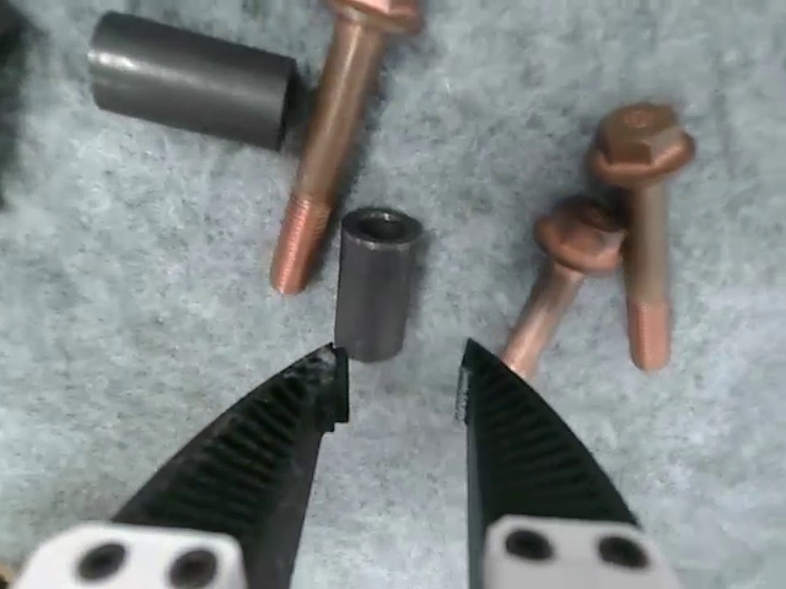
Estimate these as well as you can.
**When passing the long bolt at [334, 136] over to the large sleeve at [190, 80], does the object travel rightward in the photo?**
no

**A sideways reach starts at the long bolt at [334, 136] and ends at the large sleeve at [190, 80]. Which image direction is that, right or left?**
left

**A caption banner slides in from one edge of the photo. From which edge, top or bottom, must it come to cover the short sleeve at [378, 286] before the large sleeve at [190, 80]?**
bottom

